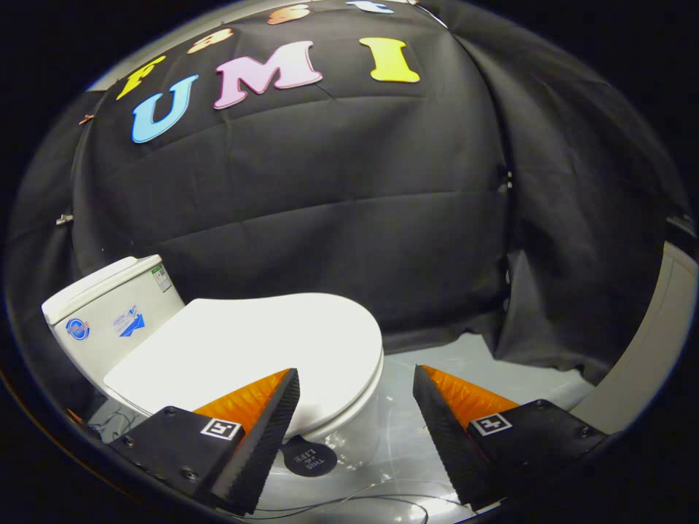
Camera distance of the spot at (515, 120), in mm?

502 mm

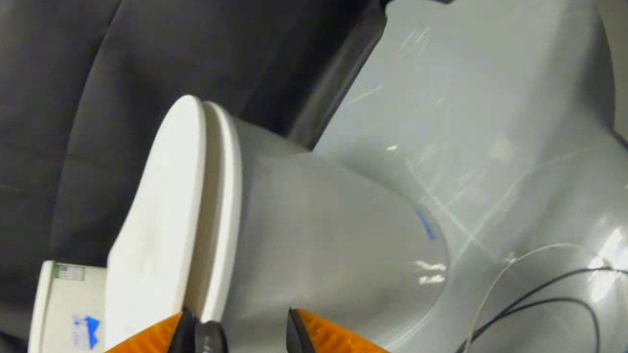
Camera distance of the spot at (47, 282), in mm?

396 mm

